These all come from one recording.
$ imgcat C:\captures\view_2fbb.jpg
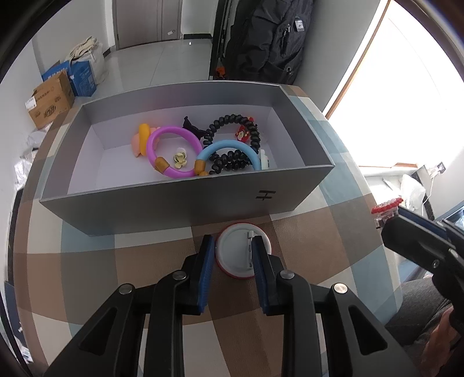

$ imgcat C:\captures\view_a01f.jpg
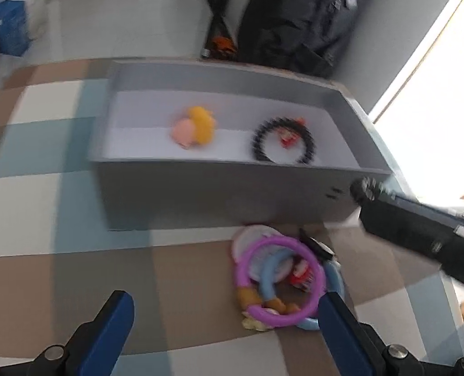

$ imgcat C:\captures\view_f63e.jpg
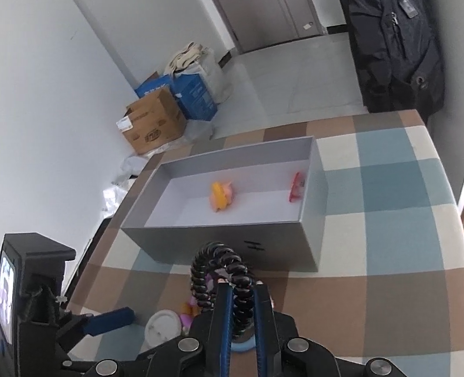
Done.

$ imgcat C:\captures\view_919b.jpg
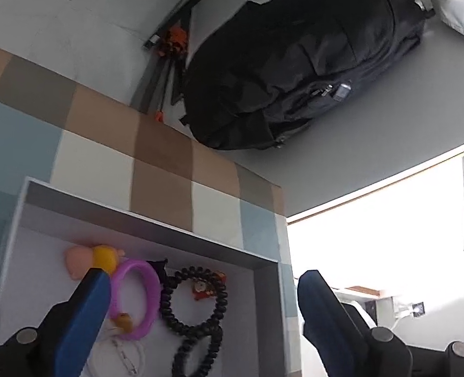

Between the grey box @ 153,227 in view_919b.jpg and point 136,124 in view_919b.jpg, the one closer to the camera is the grey box @ 153,227 in view_919b.jpg.
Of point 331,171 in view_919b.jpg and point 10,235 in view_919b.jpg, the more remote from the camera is point 331,171 in view_919b.jpg.
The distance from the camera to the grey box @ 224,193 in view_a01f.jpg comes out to 0.15 m.
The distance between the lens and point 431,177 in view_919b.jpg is 0.40 m.
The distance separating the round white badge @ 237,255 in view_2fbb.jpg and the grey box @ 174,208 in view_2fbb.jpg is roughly 0.05 m.
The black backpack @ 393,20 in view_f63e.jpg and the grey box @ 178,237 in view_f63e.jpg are 0.44 m apart.
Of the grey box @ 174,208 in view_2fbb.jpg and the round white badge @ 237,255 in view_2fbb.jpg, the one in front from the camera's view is the grey box.
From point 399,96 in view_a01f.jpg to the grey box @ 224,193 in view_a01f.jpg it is 0.44 m.
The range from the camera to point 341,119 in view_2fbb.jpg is 0.37 m.
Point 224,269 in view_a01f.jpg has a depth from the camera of 0.16 m.
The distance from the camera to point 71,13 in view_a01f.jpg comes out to 1.26 m.
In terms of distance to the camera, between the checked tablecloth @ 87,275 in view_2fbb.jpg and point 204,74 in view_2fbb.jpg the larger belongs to point 204,74 in view_2fbb.jpg.
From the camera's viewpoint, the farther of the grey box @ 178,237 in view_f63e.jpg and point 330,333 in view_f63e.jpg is the grey box @ 178,237 in view_f63e.jpg.
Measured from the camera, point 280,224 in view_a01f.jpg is 0.19 m away.
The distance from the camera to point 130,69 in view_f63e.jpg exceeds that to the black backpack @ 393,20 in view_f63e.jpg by 1.06 m.
